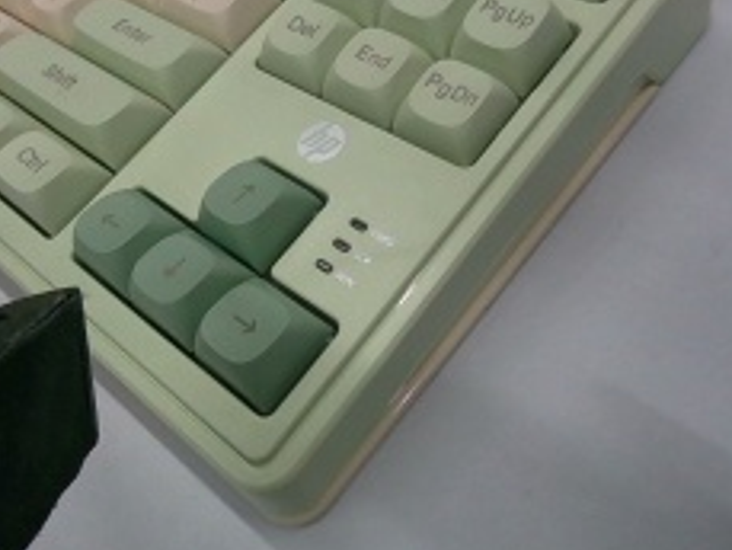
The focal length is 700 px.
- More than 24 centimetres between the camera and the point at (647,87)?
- no
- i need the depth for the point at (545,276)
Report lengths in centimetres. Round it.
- Looks like 14 centimetres.
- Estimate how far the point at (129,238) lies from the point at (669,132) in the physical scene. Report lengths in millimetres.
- About 117 millimetres apart.
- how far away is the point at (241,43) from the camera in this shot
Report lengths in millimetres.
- Depth: 156 millimetres.
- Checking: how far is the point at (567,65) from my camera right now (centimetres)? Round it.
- It's about 13 centimetres away.
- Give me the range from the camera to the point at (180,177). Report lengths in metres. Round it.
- Roughly 0.14 metres from the viewpoint.
